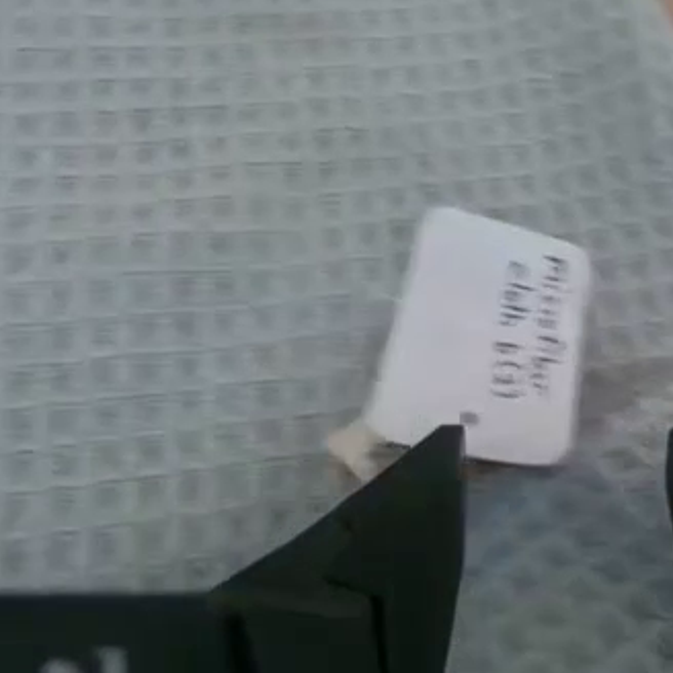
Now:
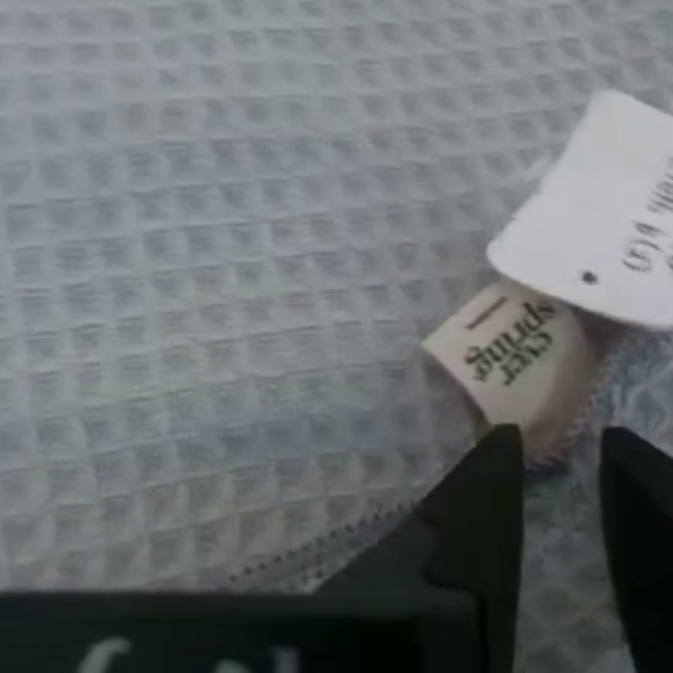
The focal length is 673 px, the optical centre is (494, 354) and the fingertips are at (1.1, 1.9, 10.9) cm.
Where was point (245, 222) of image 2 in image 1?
[192, 350]
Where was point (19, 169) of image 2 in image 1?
out of view
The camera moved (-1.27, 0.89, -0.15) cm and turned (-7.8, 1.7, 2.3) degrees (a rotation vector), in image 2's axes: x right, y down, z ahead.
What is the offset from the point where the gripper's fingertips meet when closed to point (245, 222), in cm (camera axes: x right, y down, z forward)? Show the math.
Match in image 1: (192, 350)
Lens distortion: small
Corrected for the turn = (192, 350) rotated by (7.8, -1.7, -2.3) degrees = (163, 270)
Disparity in x = 163 − 245 = -82 px
Pixels from centre = 163 − 494 = -331 px
Depth = (focal length × move right − pixels from centre × move ahead) / disparity = (673 × (-1.27) − (-331) × (-0.15)) / (-82) = (-854.71 − 49.65) / (-82) = -904.36 / (-82) = 11.0 cm
Right of the camera = (x − centre x) × depth / focal length = (245 − 494) × 11.0 / 673 = -4.1 cm
Down from the camera = (y − centre y) × depth / focal length = (222 − 354) × 11.0 / 673 = -2.2 cm
Offset = (right, down, depth) − fingertips = (-4.1, -2.2, 11.0) − (1.1, 1.9, 10.9) = (-5.2, -4.1, 0.1) cm
Between the fingers? no
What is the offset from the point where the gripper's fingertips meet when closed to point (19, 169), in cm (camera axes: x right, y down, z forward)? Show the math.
Match in image 1: out of view, so can't triangulate
Estimated depth ≈ 11.2 cm
Right of the camera = (x − centre x) × depth / focal length = (19 − 494) × 11.2 / 673 = -7.9 cm
Down from the camera = (y − centre y) × depth / focal length = (169 − 354) × 11.2 / 673 = -3.1 cm
Offset = (right, down, depth) − fingertips = (-7.9, -3.1, 11.2) − (1.1, 1.9, 10.9) = (-9.0, -5.0, 0.3) cm
Between the fingers? no
